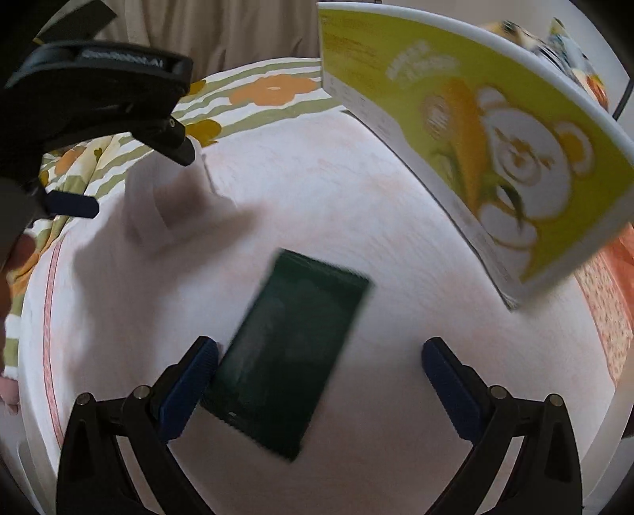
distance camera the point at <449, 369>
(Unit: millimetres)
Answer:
Maybe 80mm.
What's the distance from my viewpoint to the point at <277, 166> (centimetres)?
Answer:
Close to 17.0cm.
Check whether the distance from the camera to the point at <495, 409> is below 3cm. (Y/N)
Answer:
N
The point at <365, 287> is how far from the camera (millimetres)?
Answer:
Estimated at 125mm.
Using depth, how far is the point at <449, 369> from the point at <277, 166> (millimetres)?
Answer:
169mm
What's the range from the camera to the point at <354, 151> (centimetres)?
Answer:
About 18.0cm from the camera.
